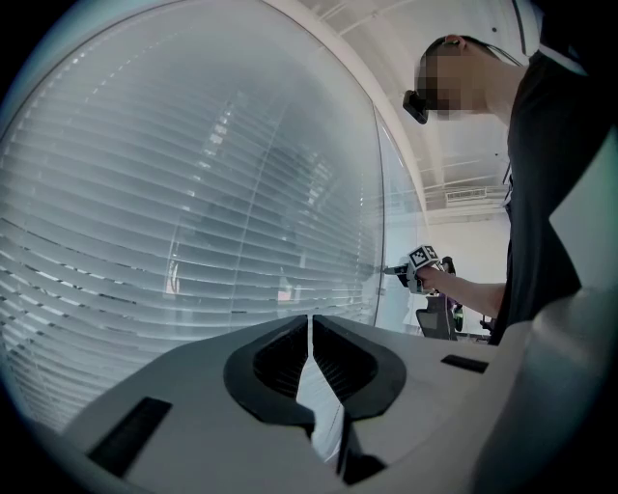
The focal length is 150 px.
Which lies at the greater depth: pixel (252, 314) or pixel (275, 190)?

pixel (275, 190)

distance from camera to pixel (319, 184) (millimeters)? Digits only.

326

How far away from the viewer does pixel (221, 271) sit (millimeters)? Digits only.

187

Please report the distance between the lens and pixel (228, 127). I need it in millimeters. Digits only.

184

